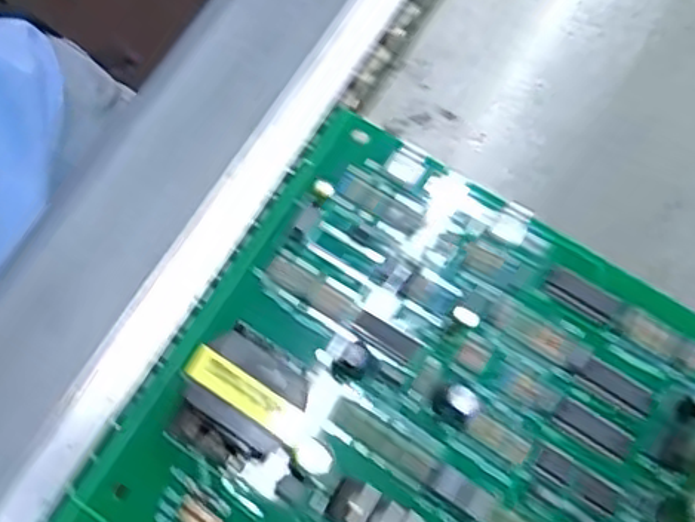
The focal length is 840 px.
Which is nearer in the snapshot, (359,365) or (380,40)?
(359,365)

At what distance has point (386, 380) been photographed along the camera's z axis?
22.9 cm

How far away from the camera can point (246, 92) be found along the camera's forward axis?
0.784 ft

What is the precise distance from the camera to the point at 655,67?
1.297 ft

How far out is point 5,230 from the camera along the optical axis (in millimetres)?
312

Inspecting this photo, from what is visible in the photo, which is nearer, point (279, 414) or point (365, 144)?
point (279, 414)

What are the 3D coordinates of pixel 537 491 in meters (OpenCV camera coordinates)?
(0.045, 0.056, 0.228)

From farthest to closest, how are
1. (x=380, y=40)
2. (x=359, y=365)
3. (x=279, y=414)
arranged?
(x=380, y=40) → (x=359, y=365) → (x=279, y=414)

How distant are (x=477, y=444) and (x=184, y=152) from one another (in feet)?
0.36

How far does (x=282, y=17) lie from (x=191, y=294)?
86mm

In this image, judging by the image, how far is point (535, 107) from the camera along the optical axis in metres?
0.38

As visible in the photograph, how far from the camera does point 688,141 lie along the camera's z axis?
38.5cm

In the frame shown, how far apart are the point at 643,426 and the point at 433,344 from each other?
5.5cm

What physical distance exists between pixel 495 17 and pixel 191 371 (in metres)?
0.26

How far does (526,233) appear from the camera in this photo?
9.68 inches

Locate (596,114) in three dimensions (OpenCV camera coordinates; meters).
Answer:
(0.104, -0.064, 0.382)

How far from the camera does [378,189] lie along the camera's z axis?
0.24m

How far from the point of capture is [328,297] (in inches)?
9.16

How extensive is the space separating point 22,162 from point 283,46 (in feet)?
0.51

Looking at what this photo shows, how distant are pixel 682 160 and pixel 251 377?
249 mm

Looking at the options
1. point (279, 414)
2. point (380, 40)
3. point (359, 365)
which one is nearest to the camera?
point (279, 414)

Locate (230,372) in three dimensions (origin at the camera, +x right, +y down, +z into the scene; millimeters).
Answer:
(-29, 27, 204)
